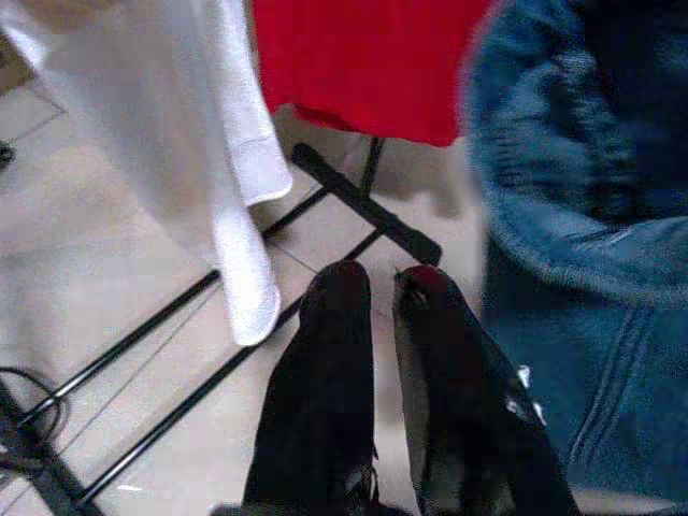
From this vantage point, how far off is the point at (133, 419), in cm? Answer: 65.4 centimeters
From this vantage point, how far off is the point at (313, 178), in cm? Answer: 90.0 centimeters
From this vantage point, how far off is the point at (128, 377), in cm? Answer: 68.1 centimeters
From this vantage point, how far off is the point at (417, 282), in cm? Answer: 8.5 centimeters
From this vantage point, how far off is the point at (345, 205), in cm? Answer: 88.2 centimeters
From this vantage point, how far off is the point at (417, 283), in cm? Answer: 8.5 centimeters
